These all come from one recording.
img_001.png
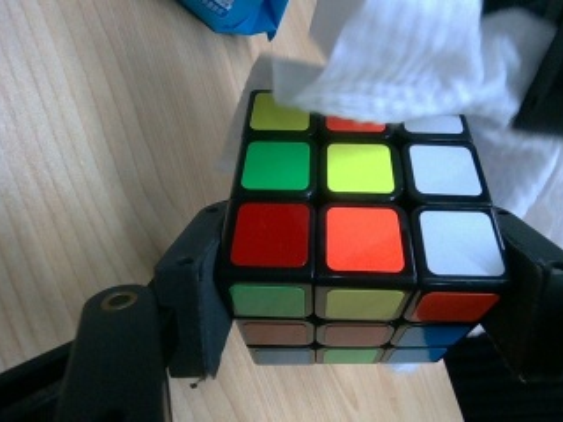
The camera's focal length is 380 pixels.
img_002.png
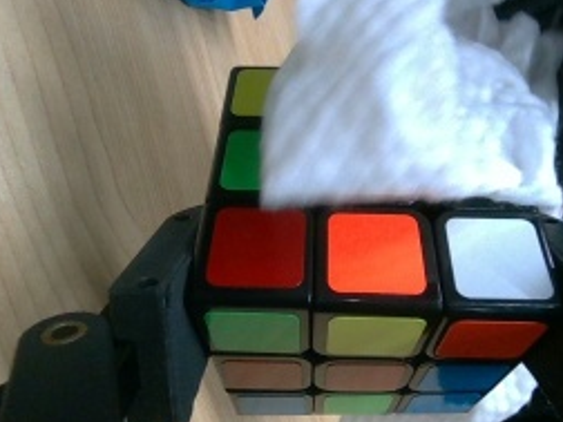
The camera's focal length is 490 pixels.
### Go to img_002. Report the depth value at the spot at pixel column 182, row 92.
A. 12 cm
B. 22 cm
B

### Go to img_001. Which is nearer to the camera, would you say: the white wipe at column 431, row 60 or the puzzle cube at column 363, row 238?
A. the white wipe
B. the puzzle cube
B

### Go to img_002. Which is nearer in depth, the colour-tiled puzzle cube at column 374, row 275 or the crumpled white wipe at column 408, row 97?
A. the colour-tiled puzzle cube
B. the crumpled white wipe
A

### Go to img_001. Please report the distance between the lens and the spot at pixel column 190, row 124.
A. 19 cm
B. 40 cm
A

